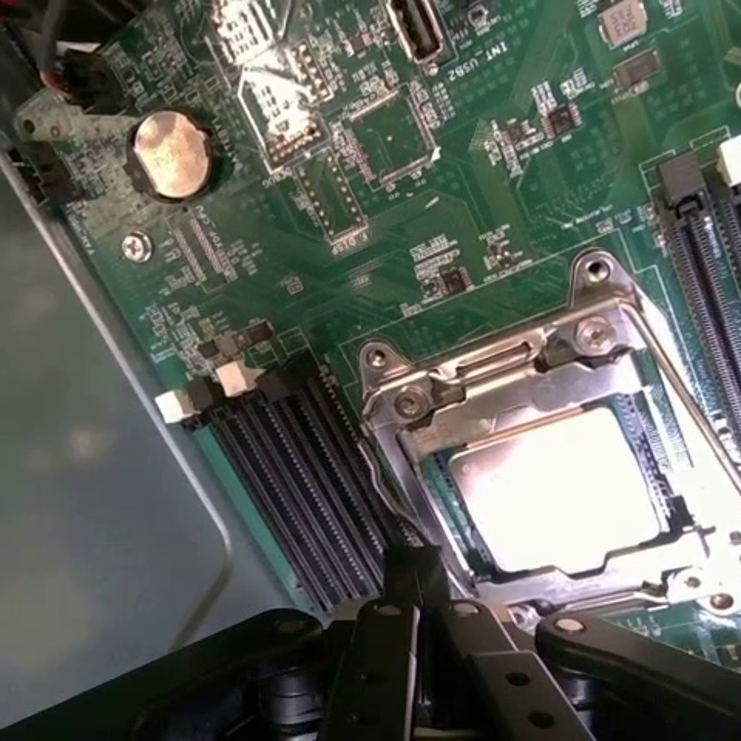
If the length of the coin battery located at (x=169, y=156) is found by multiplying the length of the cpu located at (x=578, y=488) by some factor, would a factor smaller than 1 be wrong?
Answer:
no
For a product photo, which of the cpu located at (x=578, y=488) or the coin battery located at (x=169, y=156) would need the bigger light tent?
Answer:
the cpu
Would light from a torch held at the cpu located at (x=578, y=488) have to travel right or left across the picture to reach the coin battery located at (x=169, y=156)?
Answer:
left
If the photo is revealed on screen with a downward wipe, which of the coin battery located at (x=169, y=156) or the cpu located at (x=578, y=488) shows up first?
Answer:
the coin battery
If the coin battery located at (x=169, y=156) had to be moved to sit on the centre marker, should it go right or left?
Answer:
right
